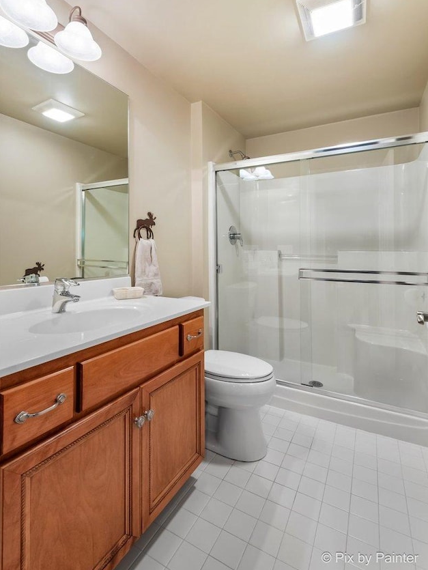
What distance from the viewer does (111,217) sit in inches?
63.6

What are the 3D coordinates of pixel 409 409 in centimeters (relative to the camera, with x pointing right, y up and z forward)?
(123, -79, 185)

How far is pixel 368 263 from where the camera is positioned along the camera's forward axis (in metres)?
2.12

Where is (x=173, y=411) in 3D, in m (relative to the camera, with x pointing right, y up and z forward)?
(-0.17, -0.52, 1.21)

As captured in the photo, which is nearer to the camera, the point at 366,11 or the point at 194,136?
the point at 366,11

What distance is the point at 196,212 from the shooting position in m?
2.32

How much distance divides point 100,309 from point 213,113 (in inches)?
76.8

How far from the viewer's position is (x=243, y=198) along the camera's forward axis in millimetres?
2568

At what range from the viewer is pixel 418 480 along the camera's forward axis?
4.82ft

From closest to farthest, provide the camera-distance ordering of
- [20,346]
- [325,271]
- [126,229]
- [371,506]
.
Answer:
[20,346], [371,506], [126,229], [325,271]

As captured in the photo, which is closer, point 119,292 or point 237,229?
point 119,292

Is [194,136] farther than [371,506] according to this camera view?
Yes

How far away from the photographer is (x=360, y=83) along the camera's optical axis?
203 centimetres

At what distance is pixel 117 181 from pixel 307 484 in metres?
1.84

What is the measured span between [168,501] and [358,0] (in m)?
2.34

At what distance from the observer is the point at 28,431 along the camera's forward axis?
694 mm

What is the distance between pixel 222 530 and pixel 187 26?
92.9 inches

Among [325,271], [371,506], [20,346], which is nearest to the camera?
[20,346]

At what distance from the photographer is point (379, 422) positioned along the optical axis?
187 centimetres

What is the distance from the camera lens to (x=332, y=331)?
90.5 inches

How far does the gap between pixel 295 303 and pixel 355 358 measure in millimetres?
595

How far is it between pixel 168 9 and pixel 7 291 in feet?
4.92

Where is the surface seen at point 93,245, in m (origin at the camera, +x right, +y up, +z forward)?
(-0.62, 0.20, 1.52)
